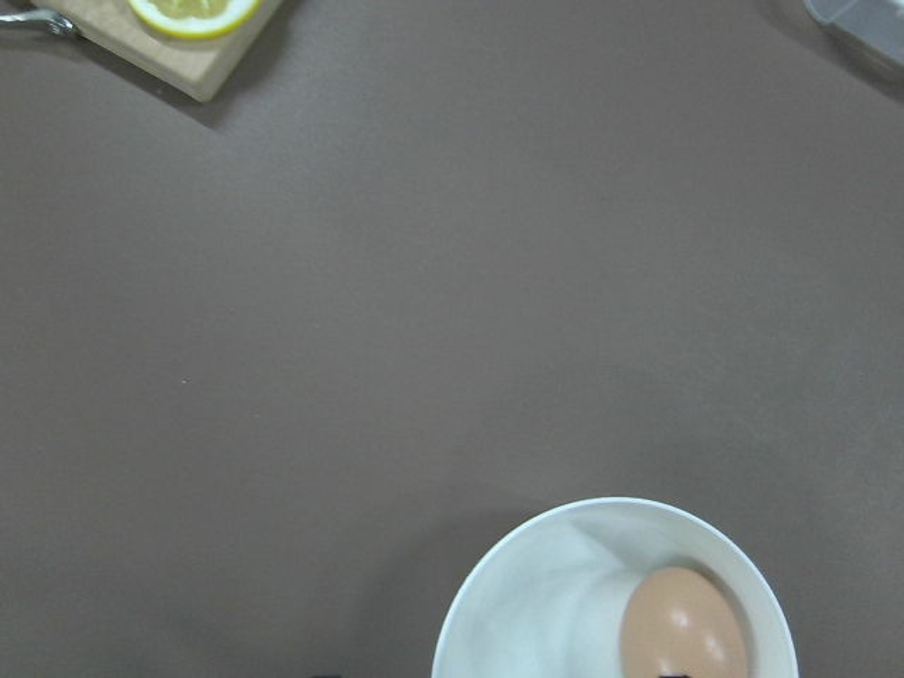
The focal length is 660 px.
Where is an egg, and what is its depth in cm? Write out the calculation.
Position in the image: (680, 625)
Edge pixels: (622, 622), (738, 622)
Apparent size = 738 - 622 = 116 px
Physical size ≈ 3.9 cm
Depth = focal length * physical size / apparent size = 660 * 3.9 / 116 = 22.2 cm
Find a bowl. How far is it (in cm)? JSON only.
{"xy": [538, 610], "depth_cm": 25.0}
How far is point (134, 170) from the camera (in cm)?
27.0
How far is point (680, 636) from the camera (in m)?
0.22
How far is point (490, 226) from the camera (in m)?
0.28
